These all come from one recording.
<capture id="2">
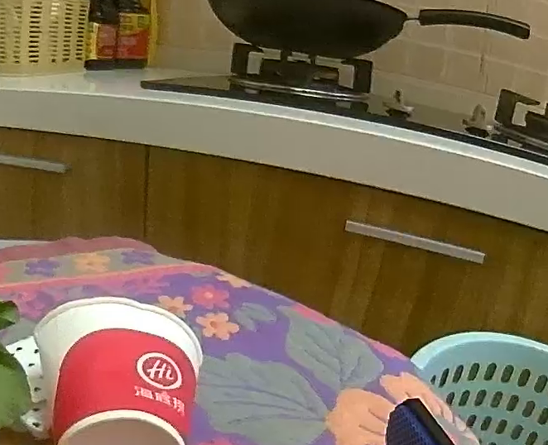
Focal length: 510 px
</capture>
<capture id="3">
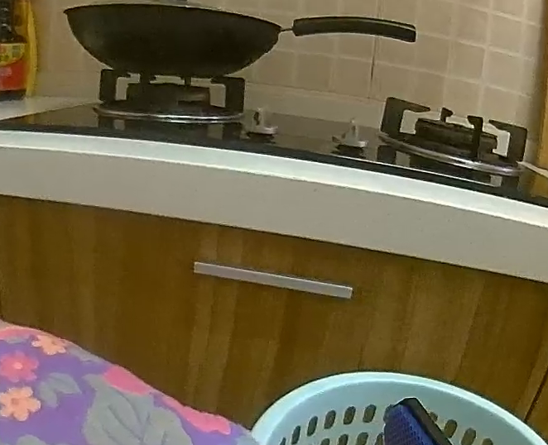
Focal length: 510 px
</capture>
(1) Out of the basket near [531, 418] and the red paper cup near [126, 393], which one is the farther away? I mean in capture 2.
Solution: the basket
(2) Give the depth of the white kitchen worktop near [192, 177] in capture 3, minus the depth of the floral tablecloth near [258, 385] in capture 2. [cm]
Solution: 15.9 cm
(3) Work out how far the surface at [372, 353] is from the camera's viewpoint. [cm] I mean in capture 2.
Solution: approximately 30.3 cm
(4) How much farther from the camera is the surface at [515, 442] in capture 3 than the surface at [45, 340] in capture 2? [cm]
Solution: 17.3 cm
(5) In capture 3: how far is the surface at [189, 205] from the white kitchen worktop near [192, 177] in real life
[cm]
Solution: approximately 2.5 cm
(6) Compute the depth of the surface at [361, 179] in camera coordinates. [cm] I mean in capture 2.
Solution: approximately 47.7 cm
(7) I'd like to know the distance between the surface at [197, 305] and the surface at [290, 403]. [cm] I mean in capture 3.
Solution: approximately 14.1 cm
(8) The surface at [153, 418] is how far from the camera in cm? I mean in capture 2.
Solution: approximately 16.9 cm
